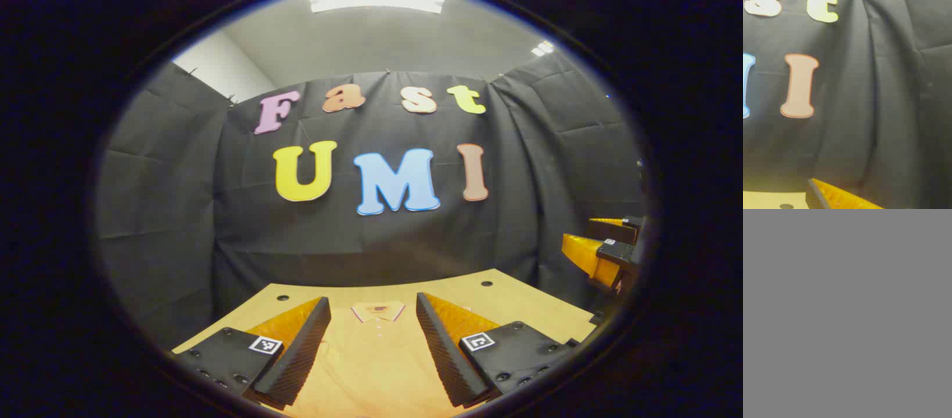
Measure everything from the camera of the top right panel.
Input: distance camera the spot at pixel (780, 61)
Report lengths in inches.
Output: 29.5in
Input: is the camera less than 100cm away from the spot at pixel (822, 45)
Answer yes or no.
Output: Yes
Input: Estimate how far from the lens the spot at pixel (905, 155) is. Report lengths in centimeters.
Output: 76.7cm
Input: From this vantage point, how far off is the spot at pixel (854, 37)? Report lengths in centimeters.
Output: 90.7cm
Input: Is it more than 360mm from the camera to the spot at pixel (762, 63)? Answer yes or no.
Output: Yes
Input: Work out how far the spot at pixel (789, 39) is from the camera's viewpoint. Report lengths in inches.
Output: 30.9in
